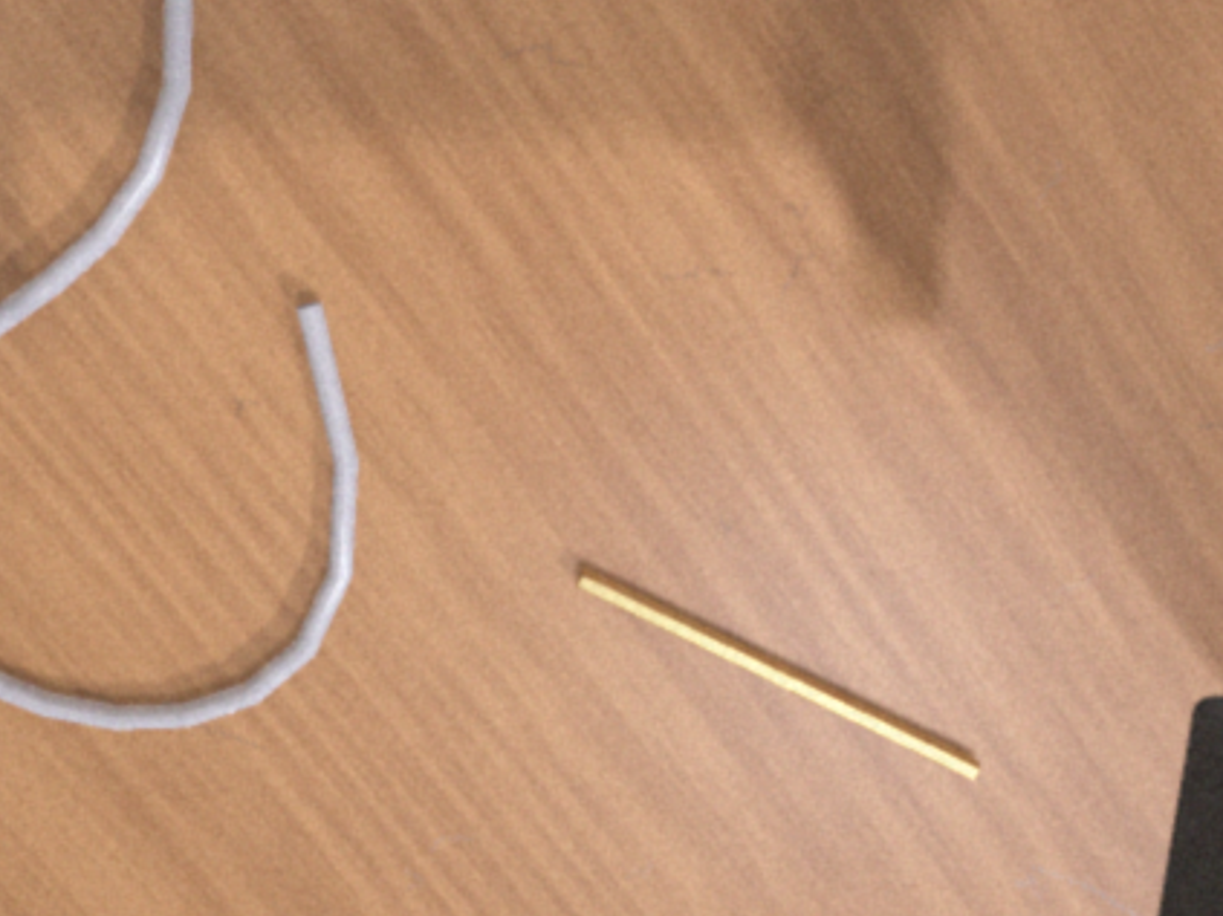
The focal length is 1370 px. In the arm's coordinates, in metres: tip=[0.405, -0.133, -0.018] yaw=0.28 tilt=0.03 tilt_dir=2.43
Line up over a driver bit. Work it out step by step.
Driver bit: pixel (776, 671)
Going straight down, the gripper lands at: (578, 504)
Error right in the picture ≈ 0.029 m
Error up in the picture ≈ -0.025 m
Picture right, in the arm's axes = (cos(yaw), sin(yaw)) = (cos(0.28), sin(0.28)) = (0.961, 0.276)
Picture up, in the arm's axes = (-sin(yaw), cos(yaw)) = (-0.276, 0.961)
Move = error right * picture right + error up * picture up = 0.029 * (0.961, 0.276) + (-0.025) * (-0.276, 0.961) = (0.035, -0.016) m
New position = tip + move = (0.405, -0.133) + (0.035, -0.016) = (0.440, -0.149) m
Length of the move = sqrt(0.035^2 + (-0.016)^2) = 0.038 m
Lined up to begin with (within 0.02 m)? 0.038 >= 0.02, so no
